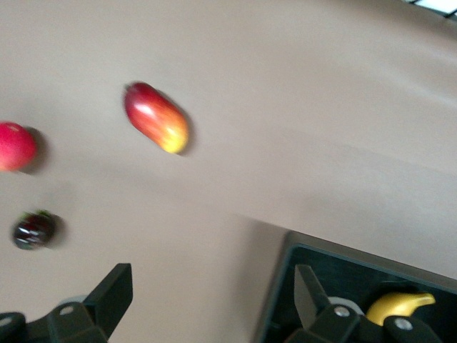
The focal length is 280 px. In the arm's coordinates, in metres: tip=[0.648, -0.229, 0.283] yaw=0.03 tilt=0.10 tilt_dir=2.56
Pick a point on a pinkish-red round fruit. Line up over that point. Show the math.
Pinkish-red round fruit: pixel (14, 146)
Where the gripper would land: (239, 207)
Offset right in the image ~ -0.344 m
Offset up in the image ~ 0.103 m
Image right, in the arm's axes = (cos(yaw), sin(yaw)) = (cos(0.03), sin(0.03)) = (1.000, 0.030)
Image up, in the arm's axes = (-sin(yaw), cos(yaw)) = (-0.030, 1.000)
Move = offset right * image right + offset up * image up = -0.344 * (1.000, 0.030) + 0.103 * (-0.030, 1.000) = (-0.347, 0.093) m
Goal = tip + move = (0.648, -0.229) + (-0.347, 0.093) = (0.301, -0.136) m
Length of the move = sqrt((-0.347)**2 + 0.093**2) = 0.359 m
Lined up before the move (within 0.02 m)? 0.359 >= 0.02, so no
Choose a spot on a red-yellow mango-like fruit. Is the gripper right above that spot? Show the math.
Red-yellow mango-like fruit: pixel (156, 116)
Where the gripper would land: (239, 207)
Offset right in the image ~ -0.115 m
Offset up in the image ~ 0.140 m
Image right, in the arm's axes = (cos(yaw), sin(yaw)) = (cos(0.03), sin(0.03)) = (1.000, 0.030)
Image up, in the arm's axes = (-sin(yaw), cos(yaw)) = (-0.030, 1.000)
Move = offset right * image right + offset up * image up = -0.115 * (1.000, 0.030) + 0.140 * (-0.030, 1.000) = (-0.119, 0.137) m
Goal = tip + move = (0.648, -0.229) + (-0.119, 0.137) = (0.529, -0.092) m
Length of the move = sqrt((-0.119)**2 + 0.137**2) = 0.181 m
Lined up (within 0.02 m)? 0.181 >= 0.02, so no
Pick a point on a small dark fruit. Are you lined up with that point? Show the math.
Small dark fruit: pixel (33, 229)
Where the gripper would land: (239, 207)
Offset right in the image ~ -0.329 m
Offset up in the image ~ -0.029 m
Image right, in the arm's axes = (cos(yaw), sin(yaw)) = (cos(0.03), sin(0.03)) = (1.000, 0.030)
Image up, in the arm's axes = (-sin(yaw), cos(yaw)) = (-0.030, 1.000)
Move = offset right * image right + offset up * image up = -0.329 * (1.000, 0.030) + (-0.029) * (-0.030, 1.000) = (-0.328, -0.039) m
Goal = tip + move = (0.648, -0.229) + (-0.328, -0.039) = (0.320, -0.268) m
Length of the move = sqrt((-0.328)**2 + (-0.039)**2) = 0.330 m
Lined up (within 0.02 m)? 0.330 >= 0.02, so no
